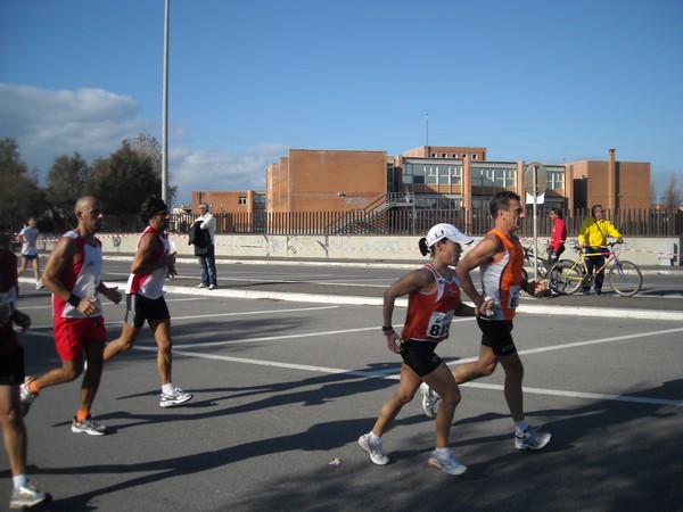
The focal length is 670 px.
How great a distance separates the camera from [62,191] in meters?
56.6

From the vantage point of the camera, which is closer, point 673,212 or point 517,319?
point 517,319

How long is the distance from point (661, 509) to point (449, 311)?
1779mm

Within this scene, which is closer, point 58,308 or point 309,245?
point 58,308

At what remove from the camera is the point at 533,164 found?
15531mm

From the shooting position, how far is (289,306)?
14234mm

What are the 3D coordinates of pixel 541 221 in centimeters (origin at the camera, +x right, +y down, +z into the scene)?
(992, -172, 3334)

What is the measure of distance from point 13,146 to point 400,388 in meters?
51.8

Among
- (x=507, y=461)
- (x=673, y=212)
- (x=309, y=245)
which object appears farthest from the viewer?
(x=309, y=245)

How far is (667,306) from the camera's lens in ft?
41.5

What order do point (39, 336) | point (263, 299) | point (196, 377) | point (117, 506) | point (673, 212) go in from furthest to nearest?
1. point (673, 212)
2. point (263, 299)
3. point (39, 336)
4. point (196, 377)
5. point (117, 506)

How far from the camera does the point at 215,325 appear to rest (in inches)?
452

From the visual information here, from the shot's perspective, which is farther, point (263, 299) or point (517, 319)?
point (263, 299)

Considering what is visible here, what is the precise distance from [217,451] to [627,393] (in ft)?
13.7

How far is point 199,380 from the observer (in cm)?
752

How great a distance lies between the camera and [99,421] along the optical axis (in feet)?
19.5

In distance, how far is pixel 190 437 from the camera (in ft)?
18.1

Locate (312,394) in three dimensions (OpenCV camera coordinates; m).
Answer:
(-0.30, 1.42, 6.89)

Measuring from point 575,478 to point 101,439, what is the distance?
3648 mm

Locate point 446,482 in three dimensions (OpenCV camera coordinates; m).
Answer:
(0.71, 1.53, 4.52)

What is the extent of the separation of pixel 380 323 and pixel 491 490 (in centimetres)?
740

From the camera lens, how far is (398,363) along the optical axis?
841 centimetres

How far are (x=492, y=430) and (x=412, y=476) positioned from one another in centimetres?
128
